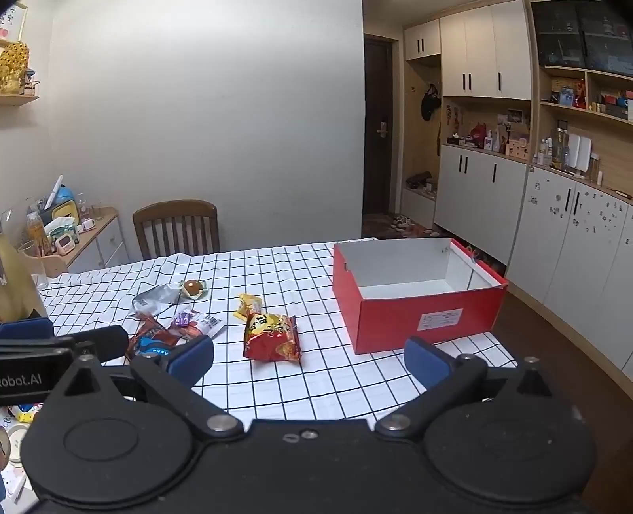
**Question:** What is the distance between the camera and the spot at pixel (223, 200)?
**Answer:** Looks like 4.4 ft.

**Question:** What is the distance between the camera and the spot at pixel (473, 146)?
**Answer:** Looks like 7.1 ft.

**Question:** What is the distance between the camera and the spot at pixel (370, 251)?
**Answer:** Looks like 2.0 ft.

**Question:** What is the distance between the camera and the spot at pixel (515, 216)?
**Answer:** Looks like 5.7 ft.

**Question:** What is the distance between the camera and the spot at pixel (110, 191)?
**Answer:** Looks like 3.8 ft.

